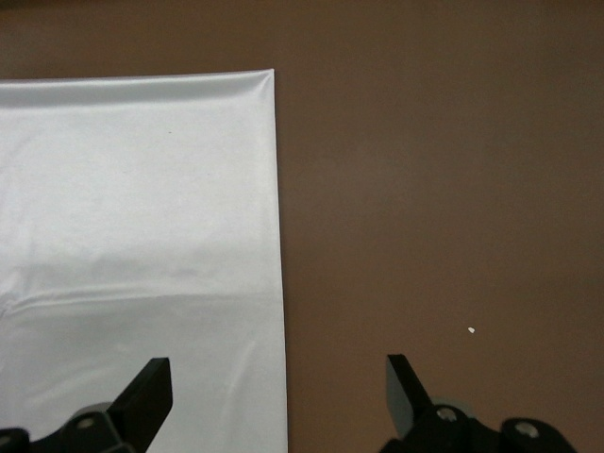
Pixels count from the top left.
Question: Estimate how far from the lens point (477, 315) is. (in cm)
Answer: Depth: 56.5 centimeters.

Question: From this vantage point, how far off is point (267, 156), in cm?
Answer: 54.9 centimeters, roughly.

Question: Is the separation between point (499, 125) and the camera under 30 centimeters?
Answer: no

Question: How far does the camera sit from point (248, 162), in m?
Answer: Estimated at 0.549 meters.

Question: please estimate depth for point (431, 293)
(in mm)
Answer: Maybe 562 millimeters.

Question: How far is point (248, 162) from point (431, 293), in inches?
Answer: It comes to 13.5 inches.

